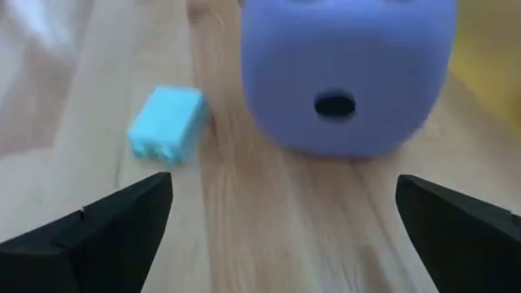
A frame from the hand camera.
Q1. Should I advise someone starting from the die @ x=348, y=20 to search to the left in the image for the blue block @ x=164, y=132?
A1. yes

Q2. Which of the blue block @ x=164, y=132 or the die @ x=348, y=20 has the larger y coordinate if y increases upward in the image?
A2. the die

Q3. Looking from the camera, on which side of the die @ x=348, y=20 would you find the blue block @ x=164, y=132, right or left?
A3. left

Q4. Would the die @ x=348, y=20 need a longer hook than the blue block @ x=164, y=132 to pull it in to the camera?
A4. no

